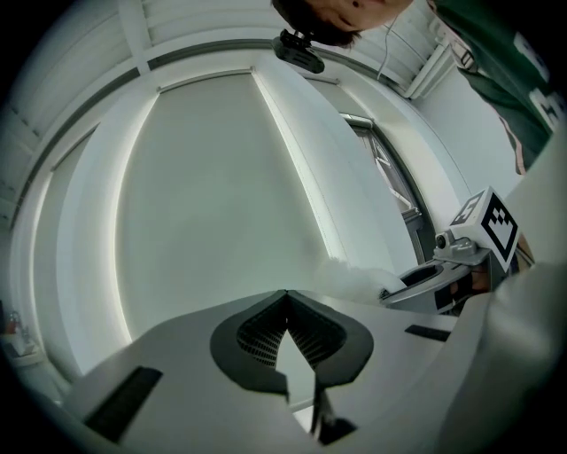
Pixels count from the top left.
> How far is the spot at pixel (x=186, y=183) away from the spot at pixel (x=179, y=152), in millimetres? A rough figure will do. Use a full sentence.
A straight line from the spot at pixel (x=186, y=183) to the spot at pixel (x=179, y=152) would be 173 millimeters long.
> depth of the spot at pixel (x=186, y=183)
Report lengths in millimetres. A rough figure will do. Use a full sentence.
The camera is separated from the spot at pixel (x=186, y=183) by 396 millimeters.
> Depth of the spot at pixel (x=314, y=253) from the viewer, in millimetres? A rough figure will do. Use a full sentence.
The spot at pixel (x=314, y=253) is at a depth of 404 millimeters.
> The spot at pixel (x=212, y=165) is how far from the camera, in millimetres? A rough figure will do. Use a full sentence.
The depth at the spot at pixel (x=212, y=165) is 428 millimeters.
